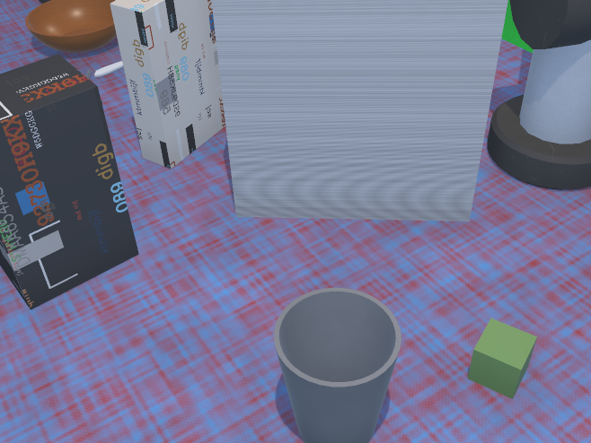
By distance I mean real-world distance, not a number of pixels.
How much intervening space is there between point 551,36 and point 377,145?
15.6 cm

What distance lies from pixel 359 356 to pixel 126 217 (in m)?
0.221

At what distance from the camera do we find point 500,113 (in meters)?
0.650

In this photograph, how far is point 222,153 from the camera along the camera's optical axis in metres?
0.676

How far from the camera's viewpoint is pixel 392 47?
0.488 metres

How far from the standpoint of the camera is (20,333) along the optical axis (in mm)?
510

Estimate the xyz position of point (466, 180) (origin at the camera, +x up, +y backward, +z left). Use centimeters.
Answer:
(3.3, -56.1, -13.8)

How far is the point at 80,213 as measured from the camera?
0.510 metres

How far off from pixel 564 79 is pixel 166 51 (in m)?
0.336

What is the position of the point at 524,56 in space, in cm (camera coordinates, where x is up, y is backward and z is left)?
(19.1, -80.2, -26.5)

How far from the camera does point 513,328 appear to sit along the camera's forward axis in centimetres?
46.0

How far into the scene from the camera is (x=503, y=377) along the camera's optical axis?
0.448 metres

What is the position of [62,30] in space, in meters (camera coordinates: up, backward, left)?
(0.248, -0.883, 0.301)

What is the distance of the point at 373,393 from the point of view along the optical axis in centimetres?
37.9

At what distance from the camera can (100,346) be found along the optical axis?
49.8 cm
